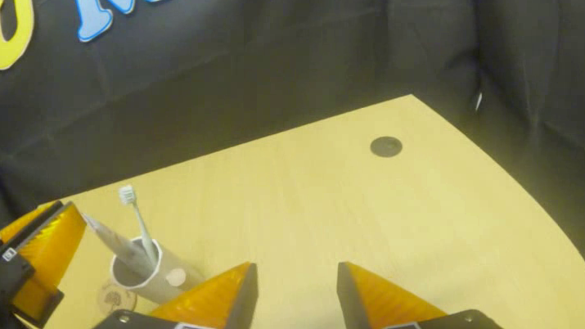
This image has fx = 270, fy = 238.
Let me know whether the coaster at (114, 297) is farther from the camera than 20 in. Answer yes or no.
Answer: no
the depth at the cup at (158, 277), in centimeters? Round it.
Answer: 22 cm
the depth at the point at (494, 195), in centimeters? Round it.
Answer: 31 cm
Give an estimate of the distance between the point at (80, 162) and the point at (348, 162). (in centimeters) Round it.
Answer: 66 cm
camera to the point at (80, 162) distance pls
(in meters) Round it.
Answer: 0.55 m
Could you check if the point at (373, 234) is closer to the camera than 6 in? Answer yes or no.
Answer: no
